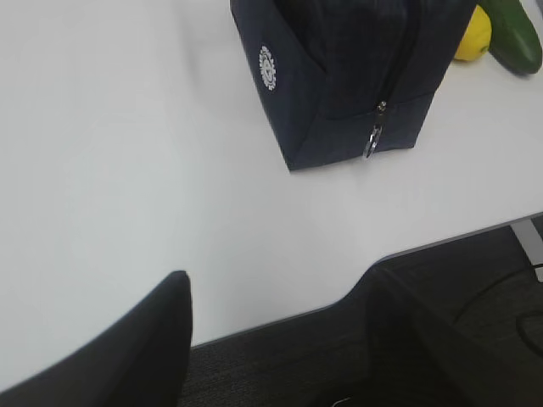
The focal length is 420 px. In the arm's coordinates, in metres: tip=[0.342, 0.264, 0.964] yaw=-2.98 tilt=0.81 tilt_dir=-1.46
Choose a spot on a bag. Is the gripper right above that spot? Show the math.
Bag: at (348, 71)
Spot straight below the gripper: (251, 376)
Gap right in the picture ≈ 0.046 m
Gap up in the picture ≈ 0.148 m
Picture right, in the arm's axes = (cos(yaw), sin(yaw)) = (cos(-2.98), sin(-2.98)) = (-0.987, -0.161)
Picture up, in the arm's axes = (-sin(yaw), cos(yaw)) = (0.161, -0.987)
Move = gap right × picture right + gap up × picture up = 0.046 × (-0.987, -0.161) + 0.148 × (0.161, -0.987) = (-0.022, -0.153) m
Goal = tip + move = (0.342, 0.264) + (-0.022, -0.153) = (0.320, 0.111) m
Length of the move = √((-0.022)² + (-0.153)²) = 0.155 m
Lined up (within 0.02 m)? 0.155 ≥ 0.02, so no
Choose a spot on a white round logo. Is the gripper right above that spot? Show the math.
White round logo: at (268, 71)
Spot straight below the gripper: (251, 376)
Gap right in the picture ≈ 0.001 m
Gap up in the picture ≈ 0.205 m
Picture right, in the arm's axes = (cos(yaw), sin(yaw)) = (cos(-2.98), sin(-2.98)) = (-0.987, -0.161)
Picture up, in the arm's axes = (-sin(yaw), cos(yaw)) = (0.161, -0.987)
Move = gap right × picture right + gap up × picture up = 0.001 × (-0.987, -0.161) + 0.205 × (0.161, -0.987) = (0.032, -0.202) m
Goal = tip + move = (0.342, 0.264) + (0.032, -0.202) = (0.374, 0.062) m
Length of the move = √(0.032² + (-0.202)²) = 0.205 m
Lined up (within 0.02 m)? 0.205 ≥ 0.02, so no
